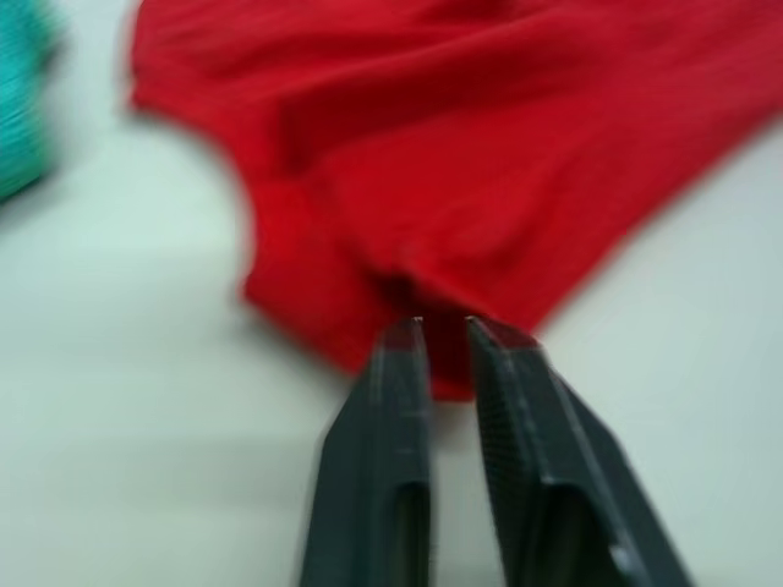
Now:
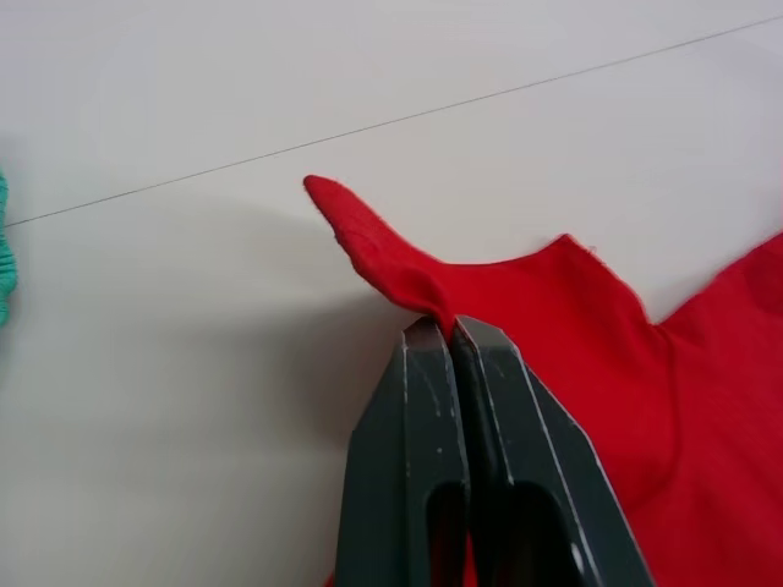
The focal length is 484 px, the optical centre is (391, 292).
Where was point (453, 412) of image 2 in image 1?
on the gripper
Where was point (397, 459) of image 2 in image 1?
on the gripper
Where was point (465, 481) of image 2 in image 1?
on the gripper
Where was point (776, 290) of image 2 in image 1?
out of view
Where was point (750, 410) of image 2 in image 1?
out of view
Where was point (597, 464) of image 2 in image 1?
on the gripper
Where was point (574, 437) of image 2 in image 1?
on the gripper
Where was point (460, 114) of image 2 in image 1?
out of view
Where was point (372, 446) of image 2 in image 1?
on the gripper
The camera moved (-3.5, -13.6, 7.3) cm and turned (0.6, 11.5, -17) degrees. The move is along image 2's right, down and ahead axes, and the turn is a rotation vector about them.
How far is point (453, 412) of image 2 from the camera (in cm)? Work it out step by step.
Match in image 1: it moves with the camera, so can't triangulate
Depth ≈ 6.3 cm
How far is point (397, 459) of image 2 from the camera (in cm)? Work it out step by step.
Match in image 1: it moves with the camera, so can't triangulate
Depth ≈ 5.9 cm
